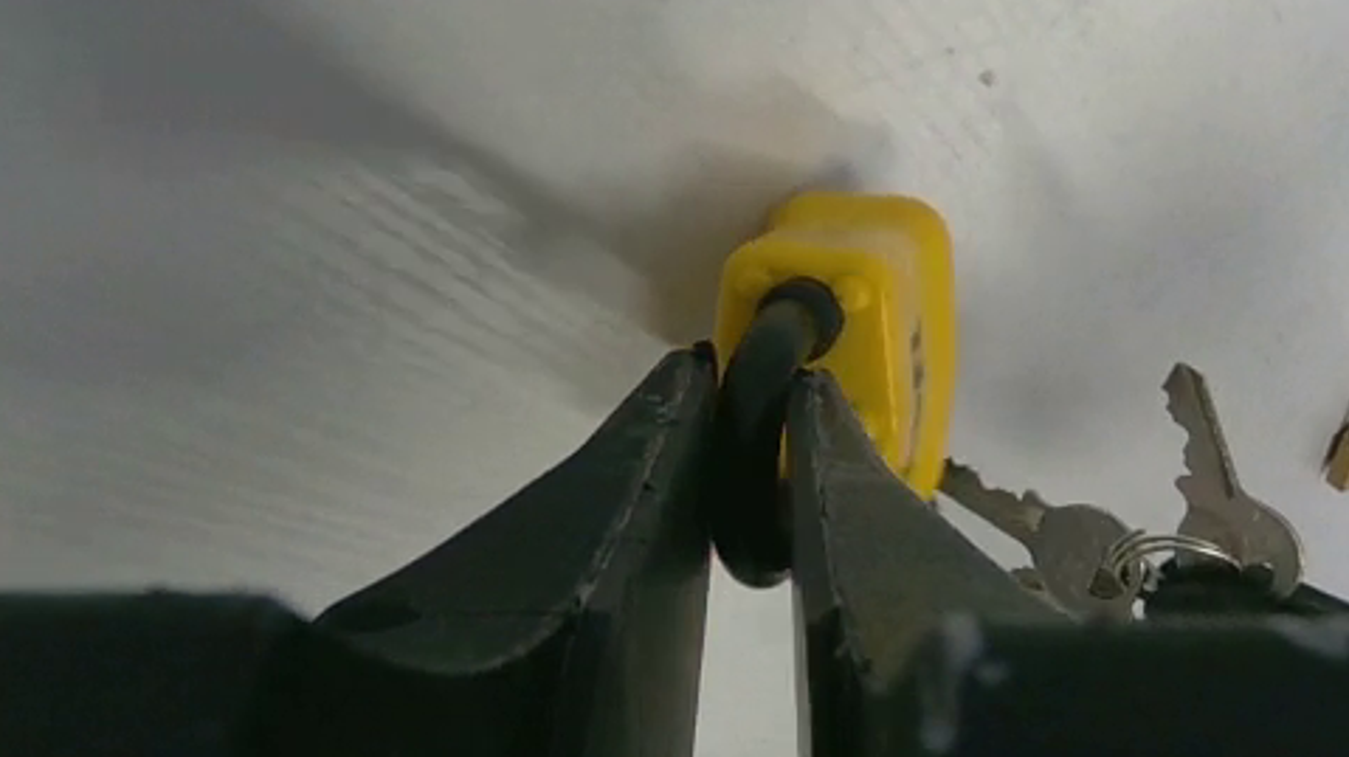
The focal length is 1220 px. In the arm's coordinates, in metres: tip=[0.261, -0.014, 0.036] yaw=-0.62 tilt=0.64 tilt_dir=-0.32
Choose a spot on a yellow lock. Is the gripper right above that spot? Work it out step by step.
Yellow lock: pixel (860, 243)
Where the gripper would land: (612, 235)
Offset right in the image ~ 0.023 m
Offset up in the image ~ 0.006 m
Image right, in the arm's axes = (cos(yaw), sin(yaw)) = (cos(-0.62), sin(-0.62)) = (0.814, -0.581)
Image up, in the arm's axes = (-sin(yaw), cos(yaw)) = (0.581, 0.814)
Move = offset right * image right + offset up * image up = 0.023 * (0.814, -0.581) + 0.006 * (0.581, 0.814) = (0.022, -0.008) m
New position = tip + move = (0.261, -0.014) + (0.022, -0.008) = (0.283, -0.022) m
Distance to move = sqrt(0.022**2 + (-0.008)**2) = 0.023 m
Lined up (within 0.02 m)? 0.023 >= 0.02, so no
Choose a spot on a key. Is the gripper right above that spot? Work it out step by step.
Key: pixel (1232, 519)
Where the gripper would land: (612, 235)
Offset right in the image ~ 0.071 m
Offset up in the image ~ -0.050 m
Image right, in the arm's axes = (cos(yaw), sin(yaw)) = (cos(-0.62), sin(-0.62)) = (0.814, -0.581)
Image up, in the arm's axes = (-sin(yaw), cos(yaw)) = (0.581, 0.814)
Move = offset right * image right + offset up * image up = 0.071 * (0.814, -0.581) + (-0.050) * (0.581, 0.814) = (0.029, -0.082) m
New position = tip + move = (0.261, -0.014) + (0.029, -0.082) = (0.290, -0.096) m
Distance to move = sqrt(0.029**2 + (-0.082)**2) = 0.087 m
Lined up (within 0.02 m)? 0.087 >= 0.02, so no
